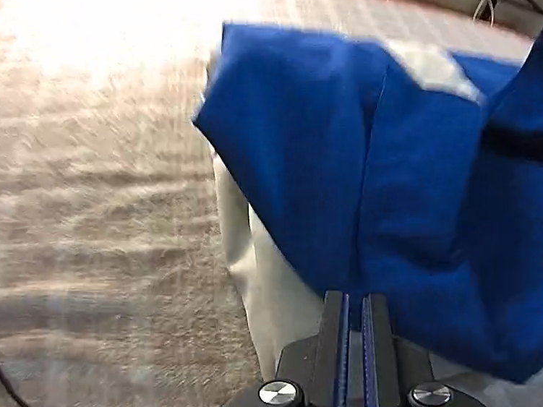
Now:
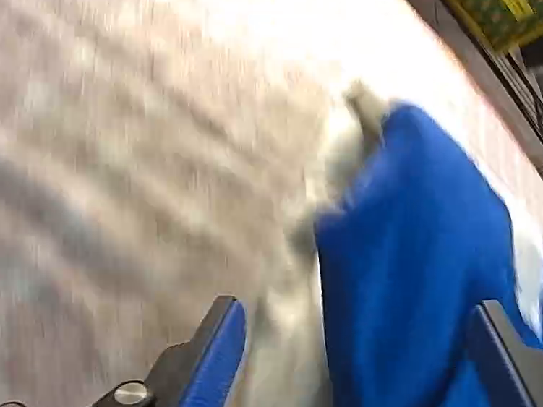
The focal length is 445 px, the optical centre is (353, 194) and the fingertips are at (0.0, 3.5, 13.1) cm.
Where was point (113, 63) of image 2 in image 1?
[30, 191]
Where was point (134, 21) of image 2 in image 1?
[28, 154]
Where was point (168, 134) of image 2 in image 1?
[95, 205]
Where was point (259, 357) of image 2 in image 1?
[246, 305]
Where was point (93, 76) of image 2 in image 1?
[22, 208]
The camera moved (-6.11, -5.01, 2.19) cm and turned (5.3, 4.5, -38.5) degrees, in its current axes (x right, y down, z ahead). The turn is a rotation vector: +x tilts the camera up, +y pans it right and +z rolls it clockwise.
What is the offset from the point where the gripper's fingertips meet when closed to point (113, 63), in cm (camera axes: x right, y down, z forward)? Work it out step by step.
Same point in image 1: (30, 191)
Lens distortion: too large to triangulate
Depth ~ 20.2 cm
Right of the camera ~ -12.6 cm
Down from the camera ~ -6.9 cm
From the fingertips = (right, down, depth) - fingertips = (-12.6, -6.9, 20.2) - (0.0, 3.5, 13.1) = (-12.6, -10.4, 7.1) cm
Between the fingers? no
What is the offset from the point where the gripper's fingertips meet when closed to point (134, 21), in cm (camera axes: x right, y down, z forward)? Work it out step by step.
Same point in image 1: (28, 154)
Lens distortion: too large to triangulate
Depth ~ 22.1 cm
Right of the camera ~ -12.7 cm
Down from the camera ~ -10.0 cm
From the fingertips = (right, down, depth) - fingertips = (-12.7, -10.0, 22.1) - (0.0, 3.5, 13.1) = (-12.7, -13.5, 9.0) cm
Between the fingers? no
